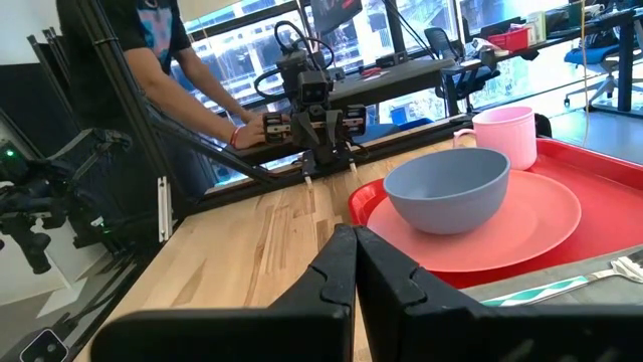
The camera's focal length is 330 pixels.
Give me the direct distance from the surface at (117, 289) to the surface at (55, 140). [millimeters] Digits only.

2786

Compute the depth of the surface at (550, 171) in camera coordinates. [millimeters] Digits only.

484

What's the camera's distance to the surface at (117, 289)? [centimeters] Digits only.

51.9

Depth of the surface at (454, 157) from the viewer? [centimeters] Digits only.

45.8

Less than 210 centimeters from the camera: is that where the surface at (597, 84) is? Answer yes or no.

no

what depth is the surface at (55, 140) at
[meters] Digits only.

2.565

